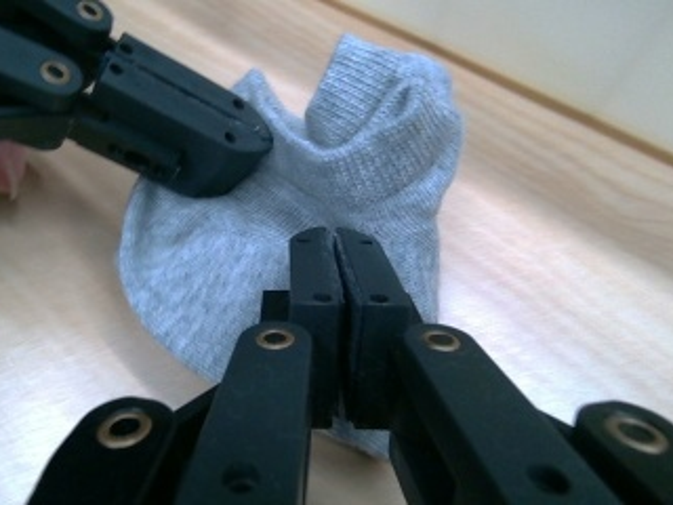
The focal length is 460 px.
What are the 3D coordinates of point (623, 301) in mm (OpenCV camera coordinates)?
(74, 13, 126)

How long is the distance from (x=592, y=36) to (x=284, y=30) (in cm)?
10.2

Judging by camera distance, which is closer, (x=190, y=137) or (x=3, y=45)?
(x=3, y=45)

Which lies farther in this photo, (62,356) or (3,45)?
(62,356)

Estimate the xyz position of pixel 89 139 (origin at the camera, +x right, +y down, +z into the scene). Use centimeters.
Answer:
(-5.5, -2.5, 9.6)

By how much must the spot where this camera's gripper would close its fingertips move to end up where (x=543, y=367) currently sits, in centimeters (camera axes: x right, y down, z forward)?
(5.2, 2.1, 0.3)

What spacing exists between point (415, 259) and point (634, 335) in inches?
2.66

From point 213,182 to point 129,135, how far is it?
0.022 meters

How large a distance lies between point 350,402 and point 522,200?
0.091m

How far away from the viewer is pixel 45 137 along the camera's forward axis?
88 millimetres

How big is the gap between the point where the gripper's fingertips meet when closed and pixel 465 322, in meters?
0.038

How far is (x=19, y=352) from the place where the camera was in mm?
107

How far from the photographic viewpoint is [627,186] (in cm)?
14.6

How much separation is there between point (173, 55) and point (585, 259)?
0.497ft

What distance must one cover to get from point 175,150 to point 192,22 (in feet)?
0.327

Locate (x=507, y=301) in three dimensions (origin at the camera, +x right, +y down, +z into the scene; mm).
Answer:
(44, 13, 124)

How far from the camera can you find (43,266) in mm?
119

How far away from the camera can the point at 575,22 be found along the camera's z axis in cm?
13.4

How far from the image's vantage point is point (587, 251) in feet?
0.437

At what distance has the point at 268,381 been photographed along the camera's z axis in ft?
0.185

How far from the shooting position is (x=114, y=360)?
4.25 inches

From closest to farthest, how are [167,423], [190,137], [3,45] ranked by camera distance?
[167,423], [3,45], [190,137]

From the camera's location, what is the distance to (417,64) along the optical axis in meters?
0.091

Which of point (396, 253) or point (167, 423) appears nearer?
point (167, 423)

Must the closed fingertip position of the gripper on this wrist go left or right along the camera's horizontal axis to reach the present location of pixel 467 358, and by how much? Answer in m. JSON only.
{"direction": "right", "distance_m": 0.020}

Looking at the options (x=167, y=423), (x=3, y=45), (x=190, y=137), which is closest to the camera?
(x=167, y=423)

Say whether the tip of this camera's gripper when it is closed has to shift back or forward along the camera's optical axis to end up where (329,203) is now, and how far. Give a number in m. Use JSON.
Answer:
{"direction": "back", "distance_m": 0.017}
